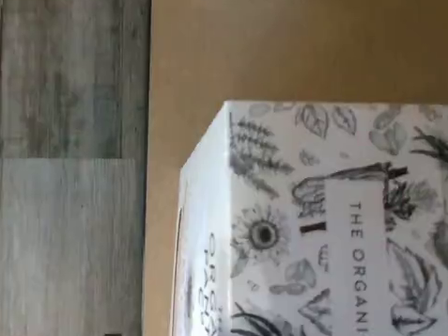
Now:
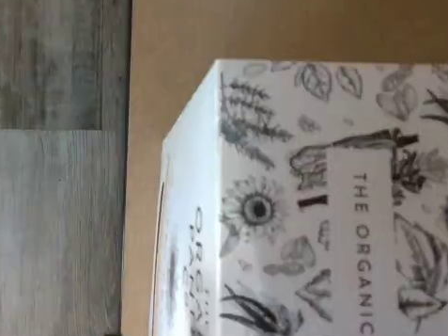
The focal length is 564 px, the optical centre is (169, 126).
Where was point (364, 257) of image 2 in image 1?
[360, 278]
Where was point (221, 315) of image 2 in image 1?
[232, 331]
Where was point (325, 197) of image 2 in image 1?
[324, 223]
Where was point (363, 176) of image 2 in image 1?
[358, 205]
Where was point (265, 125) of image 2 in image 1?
[269, 159]
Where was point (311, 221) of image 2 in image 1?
[312, 245]
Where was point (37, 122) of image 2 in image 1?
[60, 151]
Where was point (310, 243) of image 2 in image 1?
[311, 265]
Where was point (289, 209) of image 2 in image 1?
[292, 234]
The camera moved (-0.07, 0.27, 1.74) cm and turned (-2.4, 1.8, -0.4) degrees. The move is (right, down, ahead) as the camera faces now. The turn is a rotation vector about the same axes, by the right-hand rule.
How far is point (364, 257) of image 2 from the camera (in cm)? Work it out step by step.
Same point in image 1: (360, 278)
Lens distortion: small
Without the rotation = (360, 278) rotated by (2.4, -1.8, 0.4) degrees = (338, 253)
Shift in x = 338 - 364 = -26 px
Pixels from centre = 338 - 169 = 169 px
Depth = (focal length · move right - pixels from centre · move ahead) / shift = (564 · (-0.07) - 169 · 1.74) / (-26) = (-39.48 - 294.06) / (-26) = -333.54 / (-26) = 12.8 cm
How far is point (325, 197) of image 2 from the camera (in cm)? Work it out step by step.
Same point in image 1: (324, 223)
Lens distortion: small
Without the rotation = (324, 223) rotated by (2.4, -1.8, 0.4) degrees = (304, 199)
Shift in x = 304 - 325 = -21 px
Pixels from centre = 304 - 169 = 135 px
Depth = (focal length · move right - pixels from centre · move ahead) / shift = (564 · (-0.07) - 135 · 1.74) / (-21) = (-39.48 - 234.9) / (-21) = -274.38 / (-21) = 13.1 cm
